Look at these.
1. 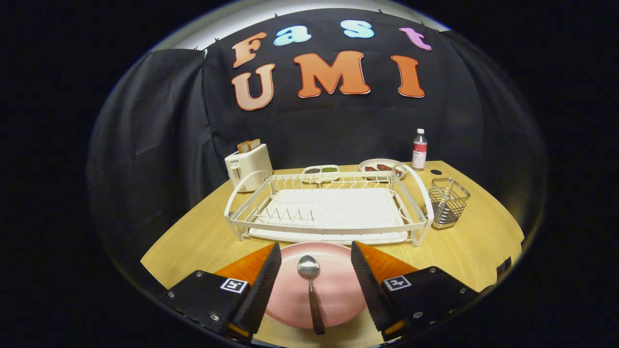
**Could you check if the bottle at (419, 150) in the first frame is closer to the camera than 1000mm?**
yep

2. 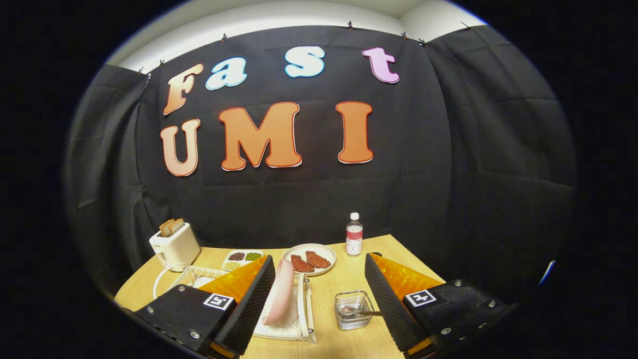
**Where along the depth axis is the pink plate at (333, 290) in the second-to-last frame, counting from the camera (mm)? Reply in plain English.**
Approximately 178mm.

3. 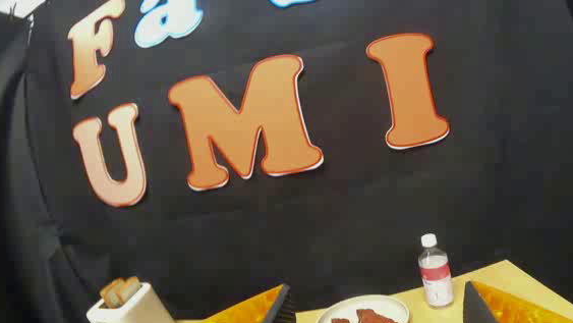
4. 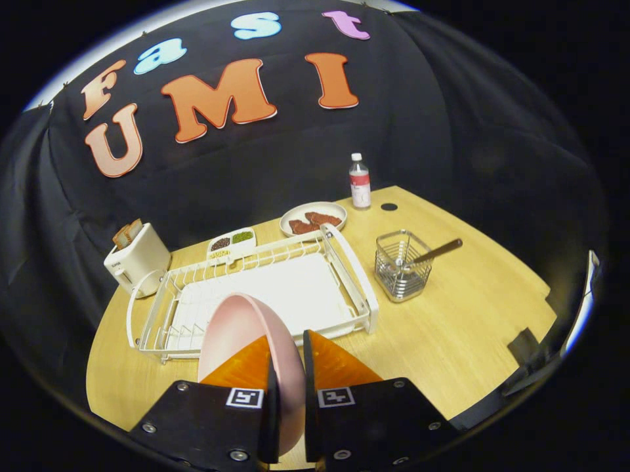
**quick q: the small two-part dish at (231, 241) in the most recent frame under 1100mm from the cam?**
yep

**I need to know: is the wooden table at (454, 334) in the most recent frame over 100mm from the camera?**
yep

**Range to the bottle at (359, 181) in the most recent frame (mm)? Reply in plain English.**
I'd say 575mm.

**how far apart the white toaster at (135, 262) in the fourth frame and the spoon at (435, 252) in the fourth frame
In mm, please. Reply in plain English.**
Roughly 603mm.

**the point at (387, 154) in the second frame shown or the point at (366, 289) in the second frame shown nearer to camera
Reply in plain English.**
The point at (366, 289) in the second frame shown is closest.

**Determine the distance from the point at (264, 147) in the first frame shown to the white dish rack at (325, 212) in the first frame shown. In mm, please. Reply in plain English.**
Somewhere around 411mm.

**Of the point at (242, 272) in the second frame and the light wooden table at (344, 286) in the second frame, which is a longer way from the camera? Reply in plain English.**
The light wooden table at (344, 286) in the second frame is further.

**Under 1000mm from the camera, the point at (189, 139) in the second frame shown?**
yep

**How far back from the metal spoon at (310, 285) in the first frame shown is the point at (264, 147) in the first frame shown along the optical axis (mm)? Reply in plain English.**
That's about 426mm.

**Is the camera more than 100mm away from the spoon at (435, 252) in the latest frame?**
yep

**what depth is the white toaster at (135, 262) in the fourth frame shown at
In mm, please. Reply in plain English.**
Looks like 378mm.

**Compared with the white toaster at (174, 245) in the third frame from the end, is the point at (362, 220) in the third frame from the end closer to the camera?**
nope

